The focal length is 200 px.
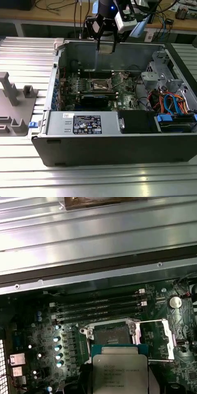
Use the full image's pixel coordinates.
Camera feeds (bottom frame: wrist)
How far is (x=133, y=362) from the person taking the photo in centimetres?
14.6

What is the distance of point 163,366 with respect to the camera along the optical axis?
316 millimetres

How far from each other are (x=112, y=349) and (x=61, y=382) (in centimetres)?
21.2

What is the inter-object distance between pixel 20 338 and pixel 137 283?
21.7 centimetres

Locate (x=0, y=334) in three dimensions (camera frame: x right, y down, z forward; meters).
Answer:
(-0.146, 0.059, 0.297)

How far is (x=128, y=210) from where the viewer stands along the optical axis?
371 millimetres

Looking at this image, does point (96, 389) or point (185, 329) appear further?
point (185, 329)

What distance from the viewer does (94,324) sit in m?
0.329

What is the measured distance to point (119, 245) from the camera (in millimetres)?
366

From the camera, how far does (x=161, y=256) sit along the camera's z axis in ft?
0.602

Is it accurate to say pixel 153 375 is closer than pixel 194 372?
Yes

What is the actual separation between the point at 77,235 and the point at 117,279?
15.7 centimetres

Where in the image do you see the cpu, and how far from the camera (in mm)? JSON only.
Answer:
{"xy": [119, 377], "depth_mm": 146}

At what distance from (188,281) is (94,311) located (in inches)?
6.60

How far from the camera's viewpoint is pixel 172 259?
0.183 metres

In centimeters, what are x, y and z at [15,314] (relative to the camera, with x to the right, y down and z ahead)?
(-14.0, 3.3, 33.8)

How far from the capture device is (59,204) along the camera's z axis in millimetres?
384

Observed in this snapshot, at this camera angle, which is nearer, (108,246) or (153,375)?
(153,375)
